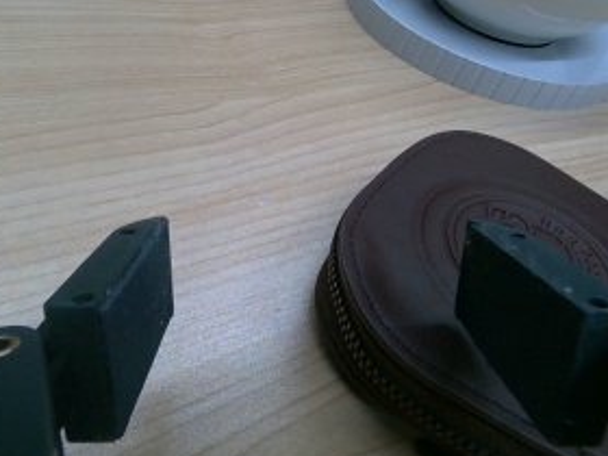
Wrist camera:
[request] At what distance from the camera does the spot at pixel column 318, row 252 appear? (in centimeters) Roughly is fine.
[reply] 15 centimeters
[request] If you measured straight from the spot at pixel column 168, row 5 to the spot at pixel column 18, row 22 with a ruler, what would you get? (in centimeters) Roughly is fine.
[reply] 7 centimeters
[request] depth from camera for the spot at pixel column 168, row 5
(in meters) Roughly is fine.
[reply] 0.23 meters
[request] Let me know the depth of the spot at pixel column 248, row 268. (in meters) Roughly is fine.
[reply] 0.14 meters
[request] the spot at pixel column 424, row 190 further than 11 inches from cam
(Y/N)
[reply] N
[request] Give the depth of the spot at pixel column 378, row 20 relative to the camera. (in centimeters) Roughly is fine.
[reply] 25 centimeters
